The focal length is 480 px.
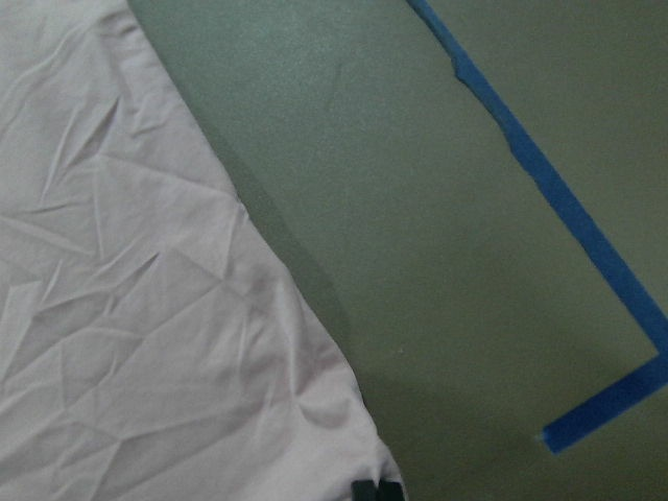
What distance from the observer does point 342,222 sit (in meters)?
0.20

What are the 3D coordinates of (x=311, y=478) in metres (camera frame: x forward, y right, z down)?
(0.171, -0.008, 0.082)

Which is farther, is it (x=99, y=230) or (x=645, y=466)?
(x=99, y=230)

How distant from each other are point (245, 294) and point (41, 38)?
0.550 ft

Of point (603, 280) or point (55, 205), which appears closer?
point (603, 280)

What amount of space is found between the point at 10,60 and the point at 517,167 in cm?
24.5

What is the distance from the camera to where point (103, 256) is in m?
0.21

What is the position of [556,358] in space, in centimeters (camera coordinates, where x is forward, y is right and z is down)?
(18.4, 8.5, 4.2)

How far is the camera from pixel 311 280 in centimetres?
20.1

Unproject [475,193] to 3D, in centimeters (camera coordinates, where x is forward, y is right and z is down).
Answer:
(20.0, 5.8, -2.3)

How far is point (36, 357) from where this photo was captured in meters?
0.21

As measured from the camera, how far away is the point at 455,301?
0.19 m

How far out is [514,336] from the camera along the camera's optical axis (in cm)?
18.7

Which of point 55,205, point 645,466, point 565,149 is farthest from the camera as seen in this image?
point 55,205

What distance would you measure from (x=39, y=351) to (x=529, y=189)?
0.717ft

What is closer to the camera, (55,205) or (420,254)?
(420,254)

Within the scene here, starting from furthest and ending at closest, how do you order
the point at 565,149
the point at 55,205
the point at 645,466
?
the point at 55,205
the point at 565,149
the point at 645,466

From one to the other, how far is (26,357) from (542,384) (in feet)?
0.70

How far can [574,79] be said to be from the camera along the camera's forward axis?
0.669ft

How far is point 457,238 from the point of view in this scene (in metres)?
0.20

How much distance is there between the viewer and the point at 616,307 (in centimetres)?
18.5

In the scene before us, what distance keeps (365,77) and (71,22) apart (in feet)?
0.49

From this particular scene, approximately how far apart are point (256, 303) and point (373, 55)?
0.12 meters
